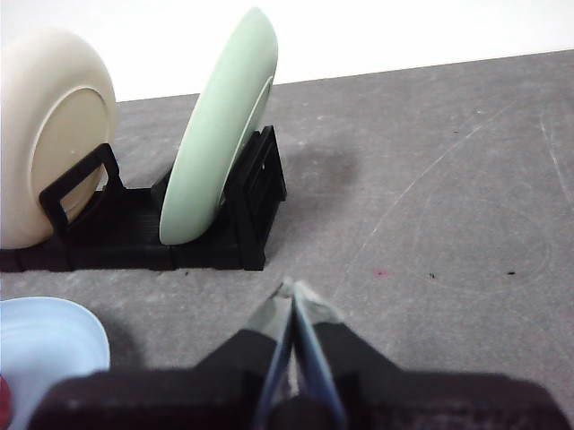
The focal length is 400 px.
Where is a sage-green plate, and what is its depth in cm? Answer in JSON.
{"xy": [226, 116], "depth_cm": 24.7}
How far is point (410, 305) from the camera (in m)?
0.273
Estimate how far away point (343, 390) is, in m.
0.068
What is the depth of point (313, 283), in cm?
30.6
